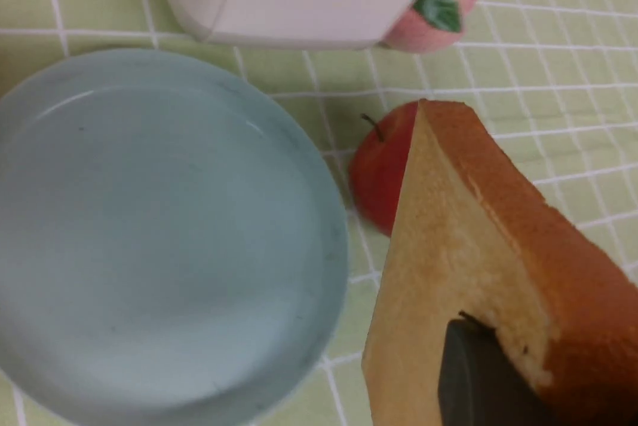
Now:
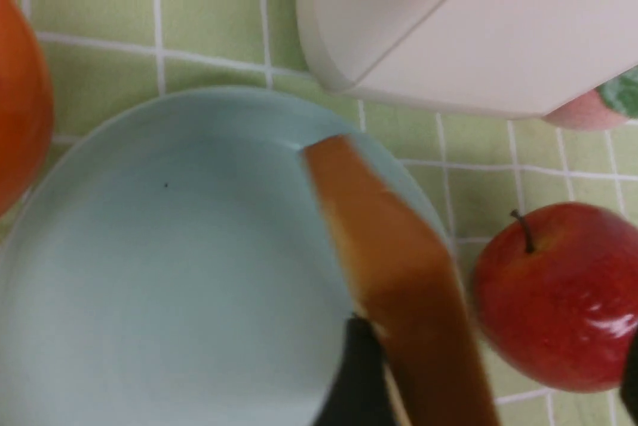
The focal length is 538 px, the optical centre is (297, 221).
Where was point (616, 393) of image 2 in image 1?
on the gripper
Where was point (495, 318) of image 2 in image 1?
[361, 198]
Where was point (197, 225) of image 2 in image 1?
[111, 157]
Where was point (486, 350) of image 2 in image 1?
[370, 233]
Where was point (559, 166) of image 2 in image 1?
[420, 86]
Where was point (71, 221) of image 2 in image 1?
[8, 159]
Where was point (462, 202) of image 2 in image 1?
[335, 122]
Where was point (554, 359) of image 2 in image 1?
hidden
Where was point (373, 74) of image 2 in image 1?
[222, 20]
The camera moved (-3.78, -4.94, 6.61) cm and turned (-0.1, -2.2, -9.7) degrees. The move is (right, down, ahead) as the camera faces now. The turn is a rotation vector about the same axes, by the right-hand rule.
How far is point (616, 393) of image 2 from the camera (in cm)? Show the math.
Match in image 1: it moves with the camera, so can't triangulate
Estimated depth ≈ 11.7 cm
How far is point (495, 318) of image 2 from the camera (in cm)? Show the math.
Match in image 1: (361, 198)
Lens distortion: small
With the camera's turn undone = (361, 198) rotated by (0.1, 2.2, 9.7) degrees = (385, 210)
Shift in x = 385 - 495 = -110 px
Pixels from centre = 385 - 297 = 88 px
Depth = (focal length × move right - pixels from centre × move ahead) / shift = (538 × (-3.78) - 88 × 6.61) / (-110) = (-2033.64 - 581.68) / (-110) = -2615.32 / (-110) = 23.8 cm
